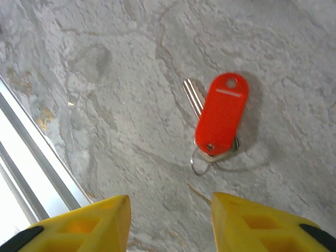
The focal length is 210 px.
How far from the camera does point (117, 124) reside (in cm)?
14.4

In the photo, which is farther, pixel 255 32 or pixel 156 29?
pixel 156 29

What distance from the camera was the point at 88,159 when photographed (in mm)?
150

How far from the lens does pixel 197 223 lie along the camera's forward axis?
123mm

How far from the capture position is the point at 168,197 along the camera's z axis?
5.09 inches

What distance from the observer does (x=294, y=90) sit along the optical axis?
109 mm

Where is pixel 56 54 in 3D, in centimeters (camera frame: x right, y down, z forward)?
(-9.2, -5.9, 16.5)

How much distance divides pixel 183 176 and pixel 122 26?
0.368 feet

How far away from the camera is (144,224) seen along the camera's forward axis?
134 mm

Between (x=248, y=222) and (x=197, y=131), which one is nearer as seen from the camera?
(x=248, y=222)

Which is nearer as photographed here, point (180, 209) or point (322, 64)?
point (322, 64)

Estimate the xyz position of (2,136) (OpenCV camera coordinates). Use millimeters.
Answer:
(-149, 9, 182)

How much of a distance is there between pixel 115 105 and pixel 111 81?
0.018 metres

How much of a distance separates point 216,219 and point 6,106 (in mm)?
202

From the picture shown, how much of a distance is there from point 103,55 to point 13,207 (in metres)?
0.150

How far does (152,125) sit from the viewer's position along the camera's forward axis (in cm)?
13.5

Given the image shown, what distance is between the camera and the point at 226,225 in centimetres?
7.2
